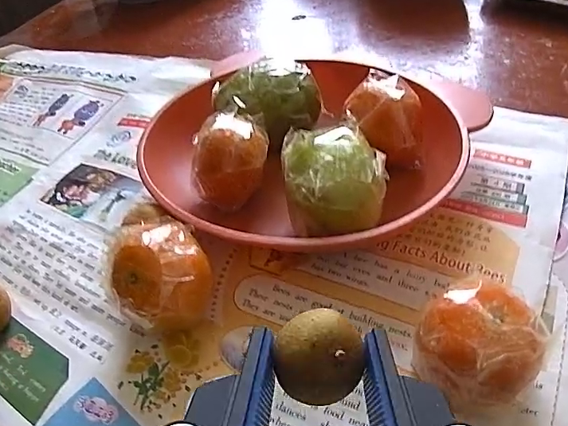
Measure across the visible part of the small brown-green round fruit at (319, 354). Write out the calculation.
Actual span: about 2.4 cm
Endpoints: (319, 308), (319, 406)
Span in pixels = 406 - 308 = 98 px
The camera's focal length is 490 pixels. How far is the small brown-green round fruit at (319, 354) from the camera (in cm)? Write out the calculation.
Distance from the camera = focal length * actual span / span in pixels = 490 * 2.4 / 98 = 12.0 cm
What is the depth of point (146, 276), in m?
0.159
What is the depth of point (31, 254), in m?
0.219
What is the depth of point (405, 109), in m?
0.209
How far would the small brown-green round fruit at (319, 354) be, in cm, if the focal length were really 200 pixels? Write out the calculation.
Distance from the camera = focal length * actual span / span in pixels = 200 * 2.4 / 98 = 4.9 cm
